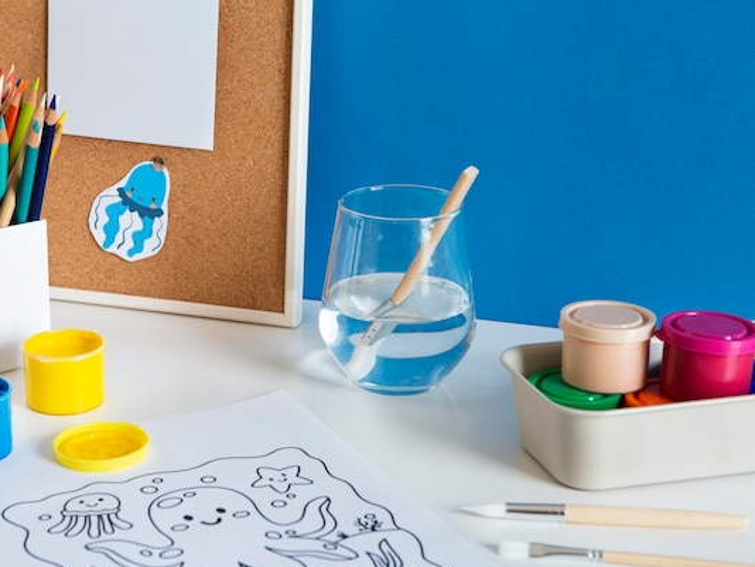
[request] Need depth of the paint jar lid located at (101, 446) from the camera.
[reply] 91.9 cm.
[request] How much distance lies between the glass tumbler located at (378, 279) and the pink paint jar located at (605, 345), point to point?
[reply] 14.2 cm.
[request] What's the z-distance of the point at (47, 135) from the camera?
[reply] 97.2 cm.
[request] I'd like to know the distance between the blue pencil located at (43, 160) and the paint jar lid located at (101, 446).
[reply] 17.0 cm.
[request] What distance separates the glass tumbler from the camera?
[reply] 97.6 cm.
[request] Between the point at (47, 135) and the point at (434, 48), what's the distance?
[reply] 25.3 cm.
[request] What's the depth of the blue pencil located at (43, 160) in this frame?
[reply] 97.6 cm.
